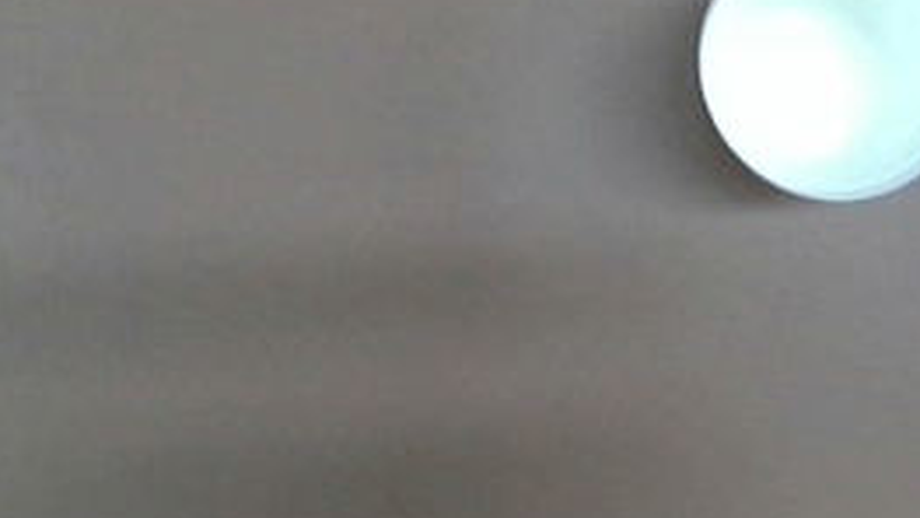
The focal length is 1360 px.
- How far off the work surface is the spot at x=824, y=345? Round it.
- 0 centimetres.
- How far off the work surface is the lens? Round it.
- 46 centimetres.
